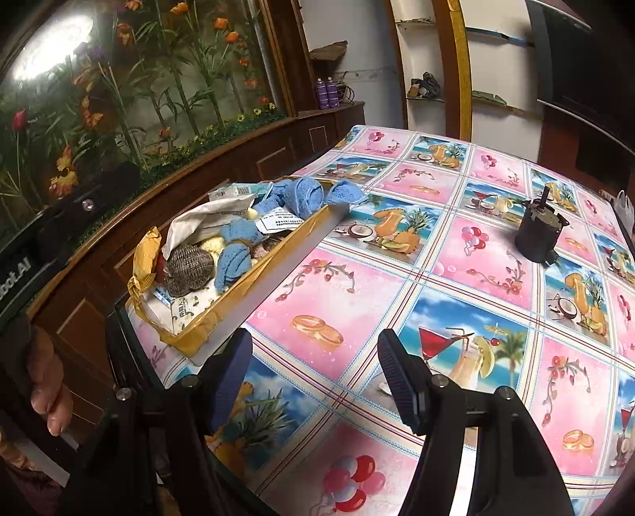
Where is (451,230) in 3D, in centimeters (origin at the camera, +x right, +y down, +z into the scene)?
(17.7, -4.9, 27.7)

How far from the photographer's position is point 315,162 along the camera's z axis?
0.52 meters

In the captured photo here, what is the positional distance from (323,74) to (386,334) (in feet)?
5.77

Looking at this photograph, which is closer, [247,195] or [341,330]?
[341,330]

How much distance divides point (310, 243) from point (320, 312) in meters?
0.09

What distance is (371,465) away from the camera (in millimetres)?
124

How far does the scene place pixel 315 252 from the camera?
29.6cm

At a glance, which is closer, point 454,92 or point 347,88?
point 454,92

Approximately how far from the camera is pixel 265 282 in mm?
241

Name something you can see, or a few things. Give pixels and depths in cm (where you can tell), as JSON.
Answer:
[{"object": "flower-painted wall panel", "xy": [131, 87]}, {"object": "dark cylindrical pot", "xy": [541, 234]}, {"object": "box", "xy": [254, 273], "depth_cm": 21.8}]

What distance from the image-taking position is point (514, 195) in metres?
0.32

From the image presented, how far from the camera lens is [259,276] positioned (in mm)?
228

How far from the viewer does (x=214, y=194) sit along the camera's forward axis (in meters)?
0.30

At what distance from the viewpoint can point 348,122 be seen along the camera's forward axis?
4.591 feet

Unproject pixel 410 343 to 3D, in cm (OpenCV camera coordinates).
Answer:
(8.1, 6.3, 18.9)

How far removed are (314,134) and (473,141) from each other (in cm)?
100.4

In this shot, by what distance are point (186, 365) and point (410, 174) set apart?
45.6cm

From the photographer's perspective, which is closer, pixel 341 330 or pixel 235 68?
pixel 341 330
